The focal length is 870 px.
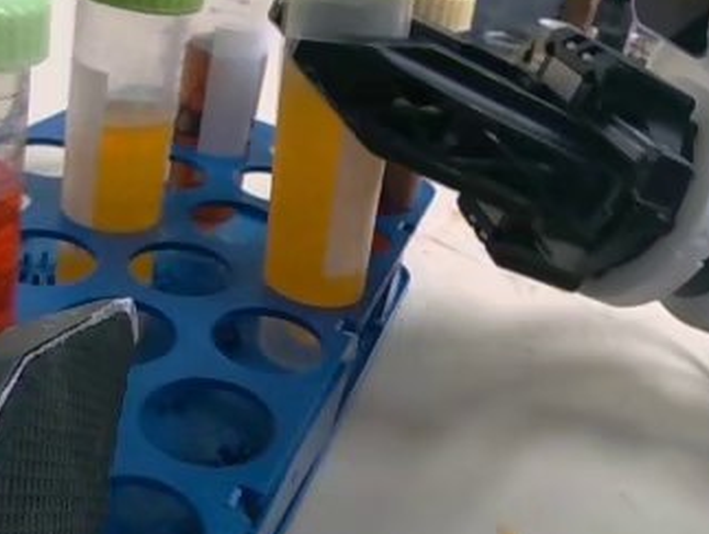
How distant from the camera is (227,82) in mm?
290

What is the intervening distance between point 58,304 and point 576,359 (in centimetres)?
19.7

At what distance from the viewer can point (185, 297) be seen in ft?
0.727

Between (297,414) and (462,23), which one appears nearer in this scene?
(297,414)

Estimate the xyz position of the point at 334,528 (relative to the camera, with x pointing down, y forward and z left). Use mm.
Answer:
(67, 224, 5)

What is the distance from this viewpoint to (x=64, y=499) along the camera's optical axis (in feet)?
0.263

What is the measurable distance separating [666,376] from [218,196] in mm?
184

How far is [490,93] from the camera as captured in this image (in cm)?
20.2

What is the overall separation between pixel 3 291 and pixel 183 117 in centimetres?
12.9

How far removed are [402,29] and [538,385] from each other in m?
0.152

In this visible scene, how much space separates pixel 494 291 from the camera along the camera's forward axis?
36.0 cm

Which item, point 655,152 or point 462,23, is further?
point 462,23

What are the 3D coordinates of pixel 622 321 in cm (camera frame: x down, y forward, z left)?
(2.3, 36.3, -11.2)

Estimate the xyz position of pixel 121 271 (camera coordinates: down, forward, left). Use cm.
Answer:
(0.1, 22.6, 6.1)

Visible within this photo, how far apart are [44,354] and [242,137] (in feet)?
0.767

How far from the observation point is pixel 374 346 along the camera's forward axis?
29.9cm

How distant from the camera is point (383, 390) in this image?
0.922ft

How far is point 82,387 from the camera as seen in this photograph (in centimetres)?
8.5

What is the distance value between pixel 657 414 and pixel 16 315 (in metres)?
0.219

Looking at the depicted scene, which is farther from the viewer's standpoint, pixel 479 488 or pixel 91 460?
pixel 479 488

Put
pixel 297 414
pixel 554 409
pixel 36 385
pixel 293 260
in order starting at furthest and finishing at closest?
pixel 554 409 > pixel 293 260 > pixel 297 414 > pixel 36 385

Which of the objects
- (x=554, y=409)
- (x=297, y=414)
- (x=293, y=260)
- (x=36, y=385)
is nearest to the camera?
(x=36, y=385)

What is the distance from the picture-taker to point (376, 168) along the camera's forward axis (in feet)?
0.721
